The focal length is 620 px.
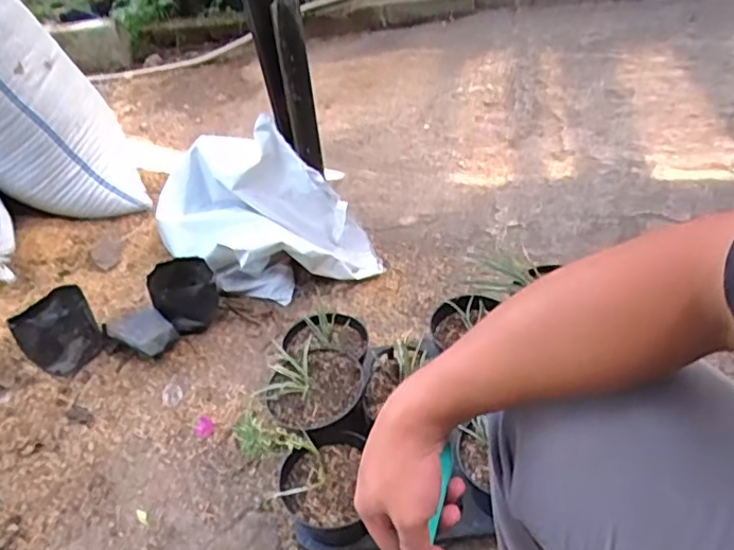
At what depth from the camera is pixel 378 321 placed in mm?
1050

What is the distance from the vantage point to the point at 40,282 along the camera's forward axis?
1190 millimetres

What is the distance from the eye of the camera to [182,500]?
32.65 inches

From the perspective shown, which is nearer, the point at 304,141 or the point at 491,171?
the point at 304,141

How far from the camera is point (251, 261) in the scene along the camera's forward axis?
42.33 inches

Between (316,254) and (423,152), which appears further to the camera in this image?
(423,152)

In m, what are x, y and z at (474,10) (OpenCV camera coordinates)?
(0.367, -0.906, 2.108)

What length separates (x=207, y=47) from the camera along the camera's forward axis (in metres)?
2.455

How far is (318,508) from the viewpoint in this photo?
68.9 cm

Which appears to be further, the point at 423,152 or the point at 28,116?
the point at 423,152

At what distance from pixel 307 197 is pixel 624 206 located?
62.1cm

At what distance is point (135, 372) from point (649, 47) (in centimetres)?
157.5

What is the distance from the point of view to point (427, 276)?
115.4 cm

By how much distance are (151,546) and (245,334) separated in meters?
0.380

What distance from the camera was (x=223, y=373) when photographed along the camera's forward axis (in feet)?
3.273

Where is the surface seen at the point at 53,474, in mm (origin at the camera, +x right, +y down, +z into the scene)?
(-446, 284, 868)

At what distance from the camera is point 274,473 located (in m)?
0.848

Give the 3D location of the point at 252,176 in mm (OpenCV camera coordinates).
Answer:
(-199, -172, 1068)

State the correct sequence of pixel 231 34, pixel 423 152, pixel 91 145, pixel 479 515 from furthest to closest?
pixel 231 34 > pixel 423 152 > pixel 91 145 > pixel 479 515

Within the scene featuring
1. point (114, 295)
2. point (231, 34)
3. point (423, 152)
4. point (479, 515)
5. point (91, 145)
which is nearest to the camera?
point (479, 515)

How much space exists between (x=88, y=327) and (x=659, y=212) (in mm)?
1054

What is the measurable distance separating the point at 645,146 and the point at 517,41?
910 mm

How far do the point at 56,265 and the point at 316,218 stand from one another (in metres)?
0.558
